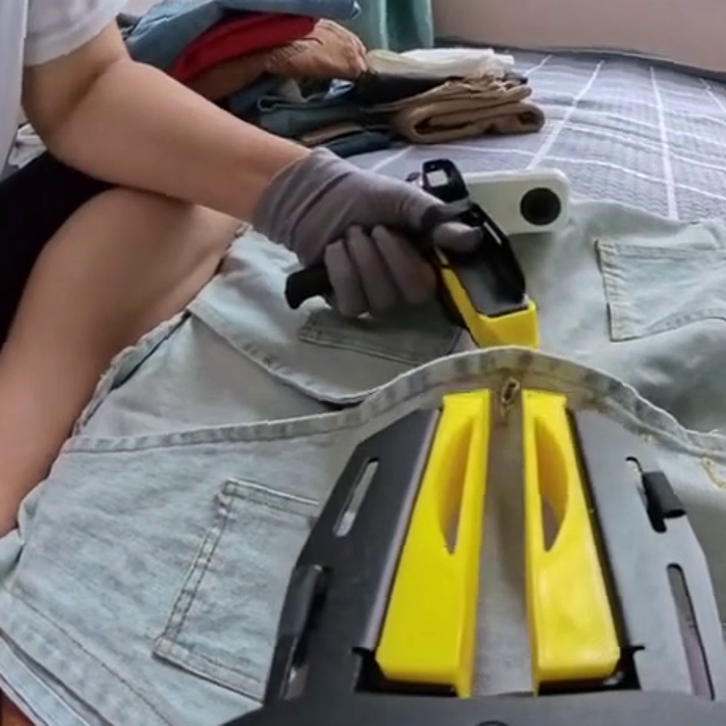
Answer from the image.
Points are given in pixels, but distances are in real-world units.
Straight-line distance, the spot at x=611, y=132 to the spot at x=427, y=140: 39 centimeters.
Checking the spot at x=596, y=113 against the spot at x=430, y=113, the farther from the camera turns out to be the spot at x=596, y=113.
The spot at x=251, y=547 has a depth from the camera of 27 centimeters.
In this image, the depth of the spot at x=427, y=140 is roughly 76 centimeters.
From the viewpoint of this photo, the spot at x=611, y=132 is 76 centimeters away.
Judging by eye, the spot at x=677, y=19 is 129 centimeters from the camera.
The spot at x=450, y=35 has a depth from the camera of 178 centimeters.
